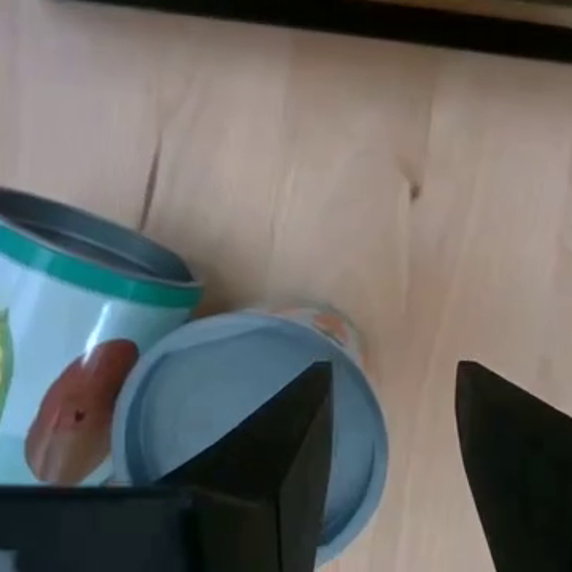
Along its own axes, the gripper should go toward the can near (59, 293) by 7.4 cm to the left and 1.6 cm up.
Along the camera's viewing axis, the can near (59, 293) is 11.5 cm out.
